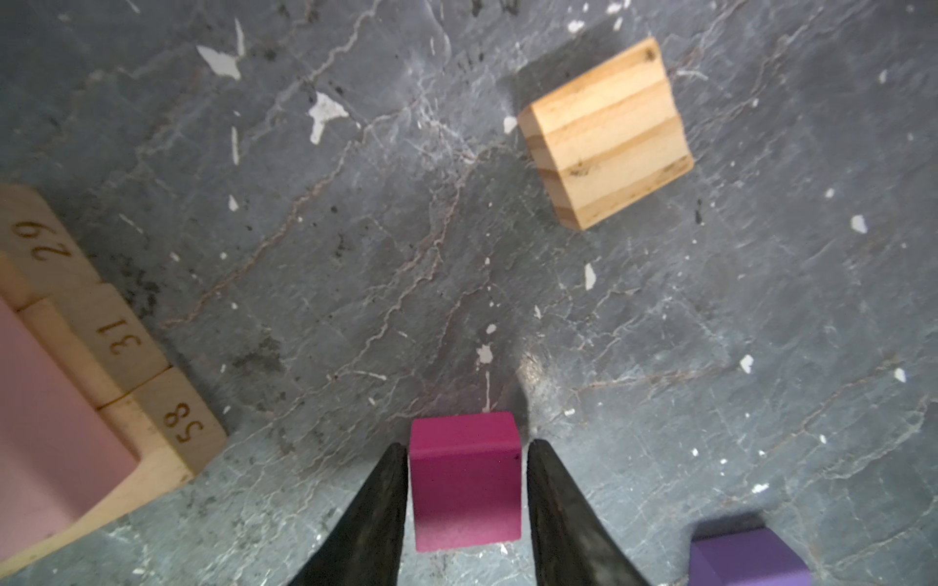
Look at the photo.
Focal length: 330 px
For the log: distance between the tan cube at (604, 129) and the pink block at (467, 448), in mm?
about 80 millimeters
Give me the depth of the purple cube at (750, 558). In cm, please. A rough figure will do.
about 11 centimeters
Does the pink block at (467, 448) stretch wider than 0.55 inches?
yes
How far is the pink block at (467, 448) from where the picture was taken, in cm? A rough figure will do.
about 9 centimeters
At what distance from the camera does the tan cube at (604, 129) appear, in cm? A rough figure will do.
about 7 centimeters
